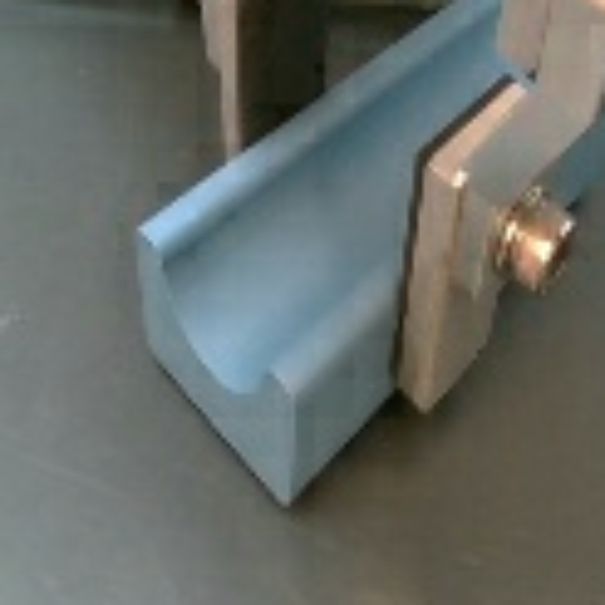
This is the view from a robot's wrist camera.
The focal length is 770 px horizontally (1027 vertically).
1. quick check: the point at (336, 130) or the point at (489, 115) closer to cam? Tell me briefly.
The point at (489, 115), it seems.
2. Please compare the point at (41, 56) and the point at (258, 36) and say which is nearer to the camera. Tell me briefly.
The point at (258, 36), I think.
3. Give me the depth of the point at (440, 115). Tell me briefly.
16.0 centimeters from the camera.
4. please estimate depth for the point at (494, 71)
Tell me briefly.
The camera is 17.0 centimeters from the point at (494, 71).
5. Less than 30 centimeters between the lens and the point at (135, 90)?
Yes
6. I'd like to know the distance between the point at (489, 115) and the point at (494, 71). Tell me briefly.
It's about 6.1 centimeters.
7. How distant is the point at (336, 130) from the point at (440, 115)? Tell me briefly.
Around 2.6 centimeters.
